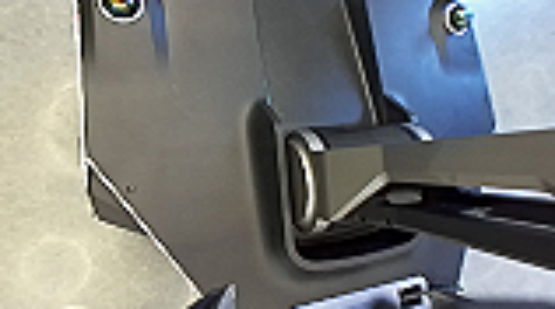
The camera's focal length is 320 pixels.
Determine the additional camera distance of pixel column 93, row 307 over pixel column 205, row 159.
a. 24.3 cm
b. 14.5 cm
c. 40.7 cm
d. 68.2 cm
a
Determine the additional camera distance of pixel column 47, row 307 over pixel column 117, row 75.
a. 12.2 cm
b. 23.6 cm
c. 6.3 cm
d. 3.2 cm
b
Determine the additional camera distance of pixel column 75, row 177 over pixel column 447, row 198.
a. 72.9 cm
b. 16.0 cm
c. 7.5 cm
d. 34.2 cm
d
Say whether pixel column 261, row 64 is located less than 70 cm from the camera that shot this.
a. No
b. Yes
b
